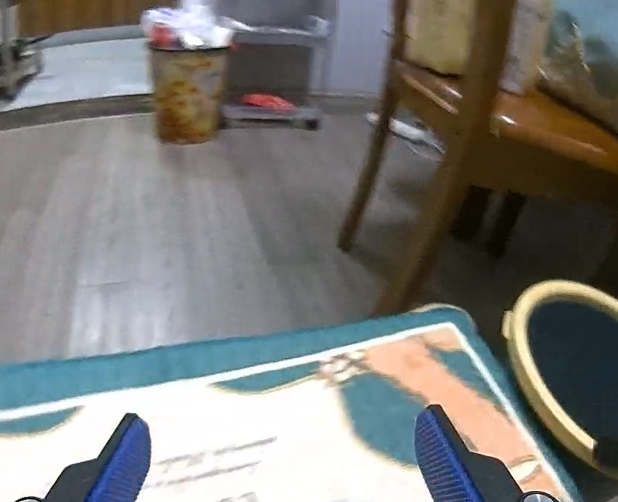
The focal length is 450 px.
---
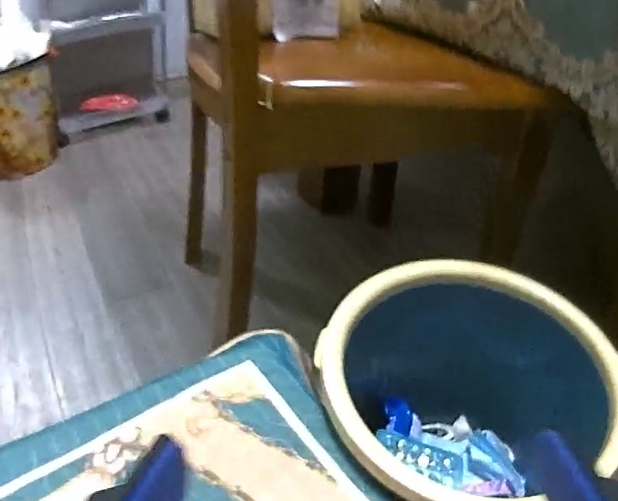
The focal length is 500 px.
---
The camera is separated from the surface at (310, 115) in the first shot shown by 146.4 cm.
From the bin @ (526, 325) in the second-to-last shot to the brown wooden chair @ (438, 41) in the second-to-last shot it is 39.1 cm.
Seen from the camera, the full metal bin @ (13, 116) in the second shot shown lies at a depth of 102.6 cm.
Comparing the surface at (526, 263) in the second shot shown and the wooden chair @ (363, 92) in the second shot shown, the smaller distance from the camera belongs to the wooden chair @ (363, 92) in the second shot shown.
